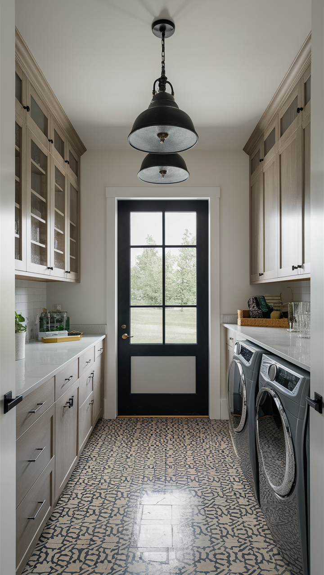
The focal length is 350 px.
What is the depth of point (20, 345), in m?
2.021
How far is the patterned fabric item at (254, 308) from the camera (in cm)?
320.3
